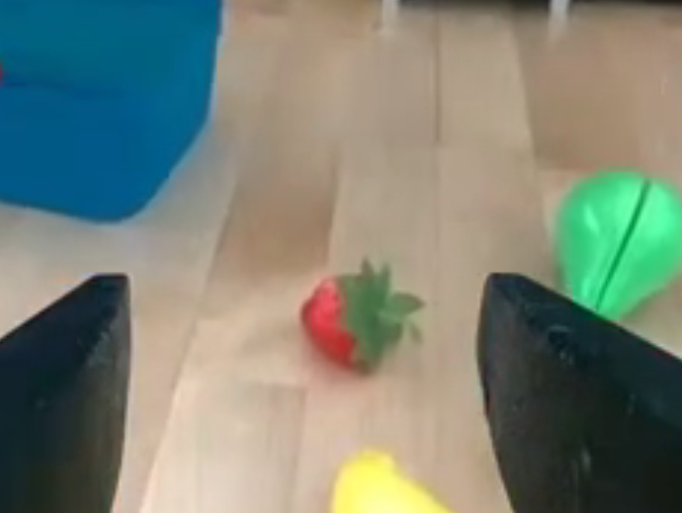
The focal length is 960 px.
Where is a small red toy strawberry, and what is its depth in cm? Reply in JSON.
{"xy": [357, 315], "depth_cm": 34.1}
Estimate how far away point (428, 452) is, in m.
0.320
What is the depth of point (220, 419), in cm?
33.4
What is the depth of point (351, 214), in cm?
43.2
